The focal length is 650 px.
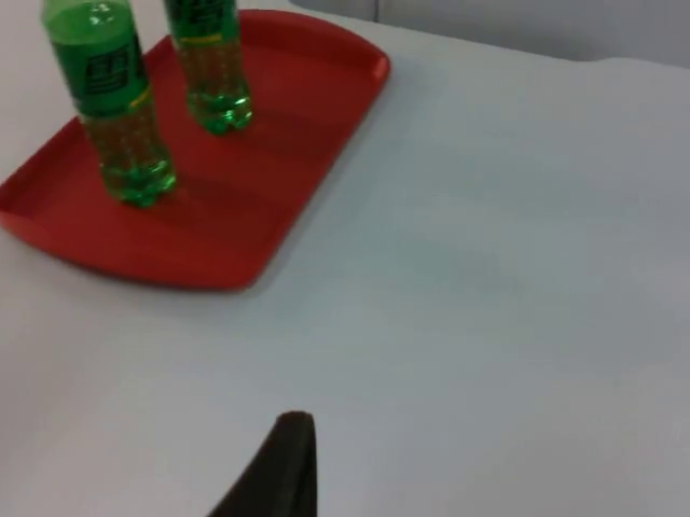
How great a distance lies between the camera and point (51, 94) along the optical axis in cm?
69.6

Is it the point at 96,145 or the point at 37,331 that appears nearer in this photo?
the point at 37,331

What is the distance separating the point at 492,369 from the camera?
1.489 feet

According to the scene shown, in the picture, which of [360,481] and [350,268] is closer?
[360,481]

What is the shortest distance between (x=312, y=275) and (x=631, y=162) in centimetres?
30.9

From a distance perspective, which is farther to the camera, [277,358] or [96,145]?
[96,145]

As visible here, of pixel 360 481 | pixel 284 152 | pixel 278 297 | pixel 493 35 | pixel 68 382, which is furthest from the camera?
pixel 493 35

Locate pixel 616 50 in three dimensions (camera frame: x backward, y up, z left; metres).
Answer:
(-0.710, 0.244, -0.291)

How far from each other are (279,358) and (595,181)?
320 millimetres

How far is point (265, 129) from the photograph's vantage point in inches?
25.15

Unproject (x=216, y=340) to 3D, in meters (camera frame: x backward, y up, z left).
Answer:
(-0.479, -0.047, 0.093)

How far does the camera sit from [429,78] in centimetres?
69.2

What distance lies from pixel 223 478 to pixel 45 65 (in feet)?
1.801

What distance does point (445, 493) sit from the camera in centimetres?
39.8

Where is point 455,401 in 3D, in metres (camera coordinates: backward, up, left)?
(-0.439, -0.083, -0.074)

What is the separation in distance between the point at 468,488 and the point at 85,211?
391mm

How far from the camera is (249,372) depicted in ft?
1.510

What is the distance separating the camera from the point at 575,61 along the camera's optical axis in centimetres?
73.7

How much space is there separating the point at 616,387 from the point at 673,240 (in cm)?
15.6

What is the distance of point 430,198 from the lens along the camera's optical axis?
22.45 inches

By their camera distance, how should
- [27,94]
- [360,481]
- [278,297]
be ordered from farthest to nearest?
1. [27,94]
2. [278,297]
3. [360,481]

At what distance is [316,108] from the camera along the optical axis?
0.660 meters

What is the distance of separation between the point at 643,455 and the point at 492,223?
0.217m
